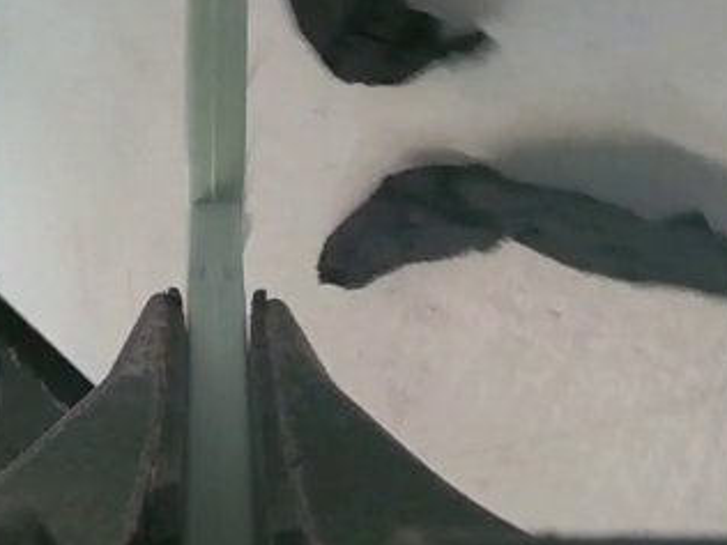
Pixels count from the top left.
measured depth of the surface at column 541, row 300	31 centimetres.
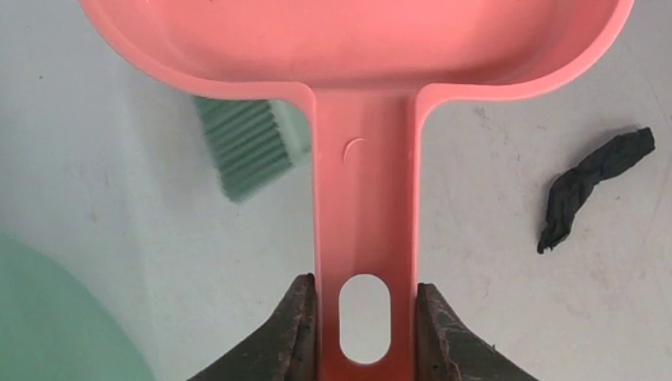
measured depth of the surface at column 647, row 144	46 centimetres.
